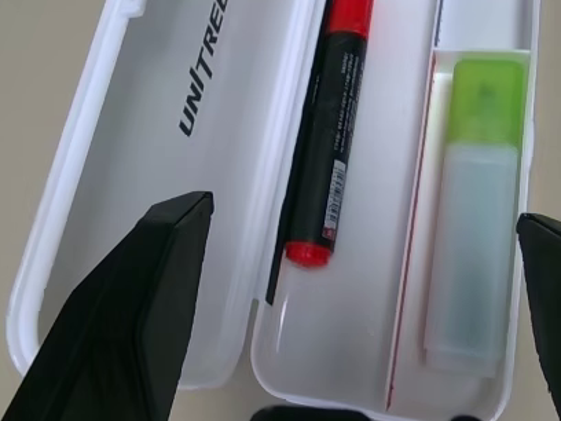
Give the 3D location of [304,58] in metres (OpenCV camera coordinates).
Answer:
(0.010, -0.061, 0.216)

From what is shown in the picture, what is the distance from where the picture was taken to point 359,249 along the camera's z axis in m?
0.198

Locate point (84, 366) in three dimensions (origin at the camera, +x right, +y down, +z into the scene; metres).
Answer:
(-0.027, 0.021, 0.077)

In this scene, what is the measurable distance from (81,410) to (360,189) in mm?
146

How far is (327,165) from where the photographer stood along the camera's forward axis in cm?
20.0

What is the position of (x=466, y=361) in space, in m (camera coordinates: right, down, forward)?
(0.062, 0.050, 0.176)

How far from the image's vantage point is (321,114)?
0.680ft

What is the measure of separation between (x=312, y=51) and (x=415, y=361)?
0.125 metres

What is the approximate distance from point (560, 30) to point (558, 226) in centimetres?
14.0

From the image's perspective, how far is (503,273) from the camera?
0.590ft

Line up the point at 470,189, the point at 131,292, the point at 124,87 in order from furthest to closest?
the point at 470,189, the point at 124,87, the point at 131,292

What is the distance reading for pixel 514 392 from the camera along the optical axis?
172 mm

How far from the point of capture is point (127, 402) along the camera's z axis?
0.283 feet

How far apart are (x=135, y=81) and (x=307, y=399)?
0.117 m

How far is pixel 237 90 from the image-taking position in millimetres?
190

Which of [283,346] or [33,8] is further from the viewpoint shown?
[33,8]

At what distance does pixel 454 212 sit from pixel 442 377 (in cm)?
5.7

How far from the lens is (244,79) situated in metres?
0.194

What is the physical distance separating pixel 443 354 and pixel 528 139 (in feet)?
0.276

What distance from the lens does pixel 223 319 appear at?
0.185m

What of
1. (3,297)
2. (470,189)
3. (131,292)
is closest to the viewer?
(131,292)

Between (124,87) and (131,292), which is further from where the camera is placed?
(124,87)

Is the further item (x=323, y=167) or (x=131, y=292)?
(x=323, y=167)
